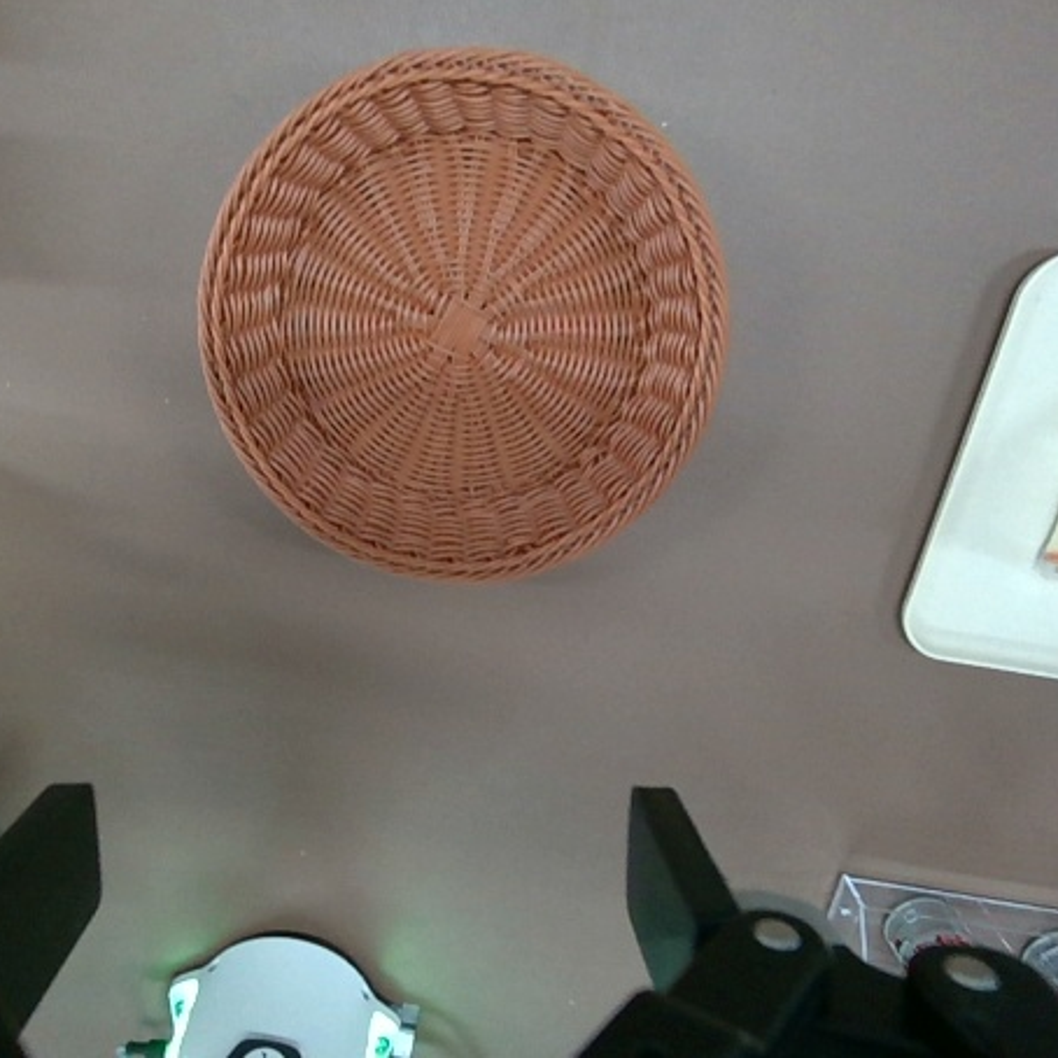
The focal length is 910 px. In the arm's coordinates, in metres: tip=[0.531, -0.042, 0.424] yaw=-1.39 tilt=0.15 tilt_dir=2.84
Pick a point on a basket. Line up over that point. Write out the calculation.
Basket: pixel (460, 315)
Spot straight below the gripper: (458, 399)
Gap right in the picture: about 0.001 m
Gap up in the picture: about 0.051 m
Picture right, in the arm's axes = (cos(yaw), sin(yaw)) = (cos(-1.39), sin(-1.39)) = (0.180, -0.984)
Picture up, in the arm's axes = (-sin(yaw), cos(yaw)) = (0.984, 0.180)
Move = gap right * picture right + gap up * picture up = 0.001 * (0.180, -0.984) + 0.051 * (0.984, 0.180) = (0.050, 0.008) m
Goal = tip + move = (0.531, -0.042) + (0.050, 0.008) = (0.581, -0.034) m
Length of the move = sqrt(0.050^2 + 0.008^2) = 0.051 m
Lined up before the move (within 0.02 m)? 0.051 >= 0.02, so no
